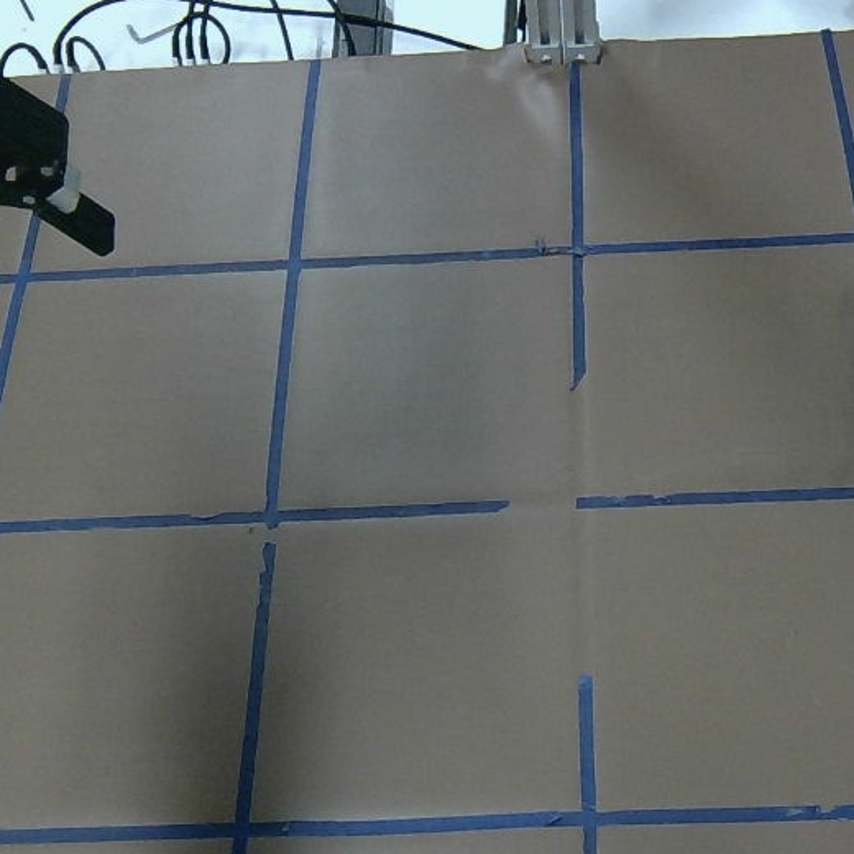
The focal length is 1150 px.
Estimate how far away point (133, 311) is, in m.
0.99
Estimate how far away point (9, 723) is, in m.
0.83
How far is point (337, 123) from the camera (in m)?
1.05
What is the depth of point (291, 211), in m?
1.02
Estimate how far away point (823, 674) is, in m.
0.82
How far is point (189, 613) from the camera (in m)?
0.87
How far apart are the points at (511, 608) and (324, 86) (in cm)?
56.0
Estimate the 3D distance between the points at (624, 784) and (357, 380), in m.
0.39
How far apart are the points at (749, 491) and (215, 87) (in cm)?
64.5
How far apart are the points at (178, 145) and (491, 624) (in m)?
0.56
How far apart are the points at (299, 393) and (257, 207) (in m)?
0.20
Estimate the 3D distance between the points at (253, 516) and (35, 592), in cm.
17.2
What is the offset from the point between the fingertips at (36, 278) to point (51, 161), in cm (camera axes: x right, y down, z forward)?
3.9, -3.0, -7.4
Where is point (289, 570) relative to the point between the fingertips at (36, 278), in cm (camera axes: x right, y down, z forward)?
3.5, 14.9, 34.7
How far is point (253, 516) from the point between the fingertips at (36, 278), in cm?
38.6
